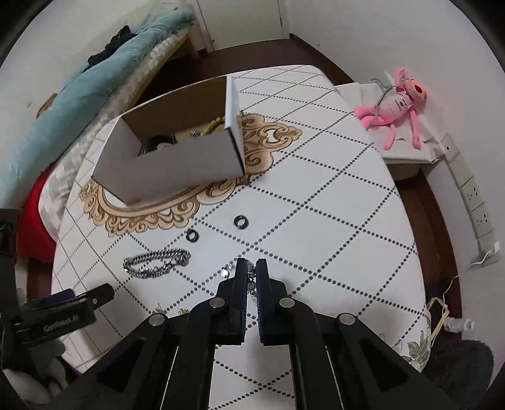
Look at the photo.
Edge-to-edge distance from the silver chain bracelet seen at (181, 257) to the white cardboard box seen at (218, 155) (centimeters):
6.9
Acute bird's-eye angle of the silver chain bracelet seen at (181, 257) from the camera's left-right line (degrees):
11
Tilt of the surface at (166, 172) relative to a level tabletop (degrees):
90
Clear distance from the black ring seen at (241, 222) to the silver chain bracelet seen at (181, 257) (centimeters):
5.4
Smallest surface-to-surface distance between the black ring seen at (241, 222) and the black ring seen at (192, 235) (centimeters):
3.9
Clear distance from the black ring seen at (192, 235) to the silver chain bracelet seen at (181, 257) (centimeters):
1.0
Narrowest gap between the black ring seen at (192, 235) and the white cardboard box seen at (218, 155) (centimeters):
5.1
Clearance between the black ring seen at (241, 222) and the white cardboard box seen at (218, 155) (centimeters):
4.4
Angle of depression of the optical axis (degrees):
61
